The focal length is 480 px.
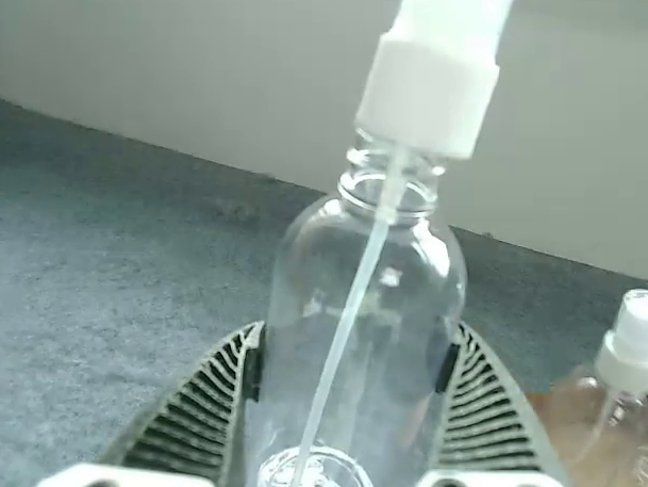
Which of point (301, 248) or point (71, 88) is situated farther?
point (71, 88)

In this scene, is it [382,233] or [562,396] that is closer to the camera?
[382,233]

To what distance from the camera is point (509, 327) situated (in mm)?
379

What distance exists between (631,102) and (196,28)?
41.6 cm

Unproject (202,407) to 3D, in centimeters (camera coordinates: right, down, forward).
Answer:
(-2.2, 3.0, 9.0)

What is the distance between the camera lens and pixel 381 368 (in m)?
0.105

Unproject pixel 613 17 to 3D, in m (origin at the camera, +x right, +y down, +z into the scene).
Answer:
(0.231, -0.180, 0.374)

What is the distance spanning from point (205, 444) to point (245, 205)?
410 millimetres

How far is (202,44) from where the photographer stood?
0.502 m

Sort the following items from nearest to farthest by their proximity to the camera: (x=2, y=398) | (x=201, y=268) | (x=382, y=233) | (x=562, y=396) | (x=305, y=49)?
(x=382, y=233) < (x=562, y=396) < (x=2, y=398) < (x=201, y=268) < (x=305, y=49)

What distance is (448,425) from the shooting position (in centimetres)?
9.2

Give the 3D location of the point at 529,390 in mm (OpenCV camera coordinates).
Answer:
(144, 103, 333)

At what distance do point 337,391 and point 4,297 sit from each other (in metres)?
0.342

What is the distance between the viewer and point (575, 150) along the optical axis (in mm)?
442

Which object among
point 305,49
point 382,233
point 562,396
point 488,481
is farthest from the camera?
point 305,49

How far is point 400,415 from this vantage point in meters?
0.112

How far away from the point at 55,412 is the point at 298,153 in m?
0.333

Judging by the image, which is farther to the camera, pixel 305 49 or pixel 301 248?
pixel 305 49

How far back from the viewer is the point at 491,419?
0.089m

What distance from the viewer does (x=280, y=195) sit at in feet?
1.647

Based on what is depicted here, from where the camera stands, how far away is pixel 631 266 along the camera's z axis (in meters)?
0.469

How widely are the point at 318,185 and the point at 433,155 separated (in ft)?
1.465

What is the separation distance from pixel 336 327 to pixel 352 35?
0.405 m
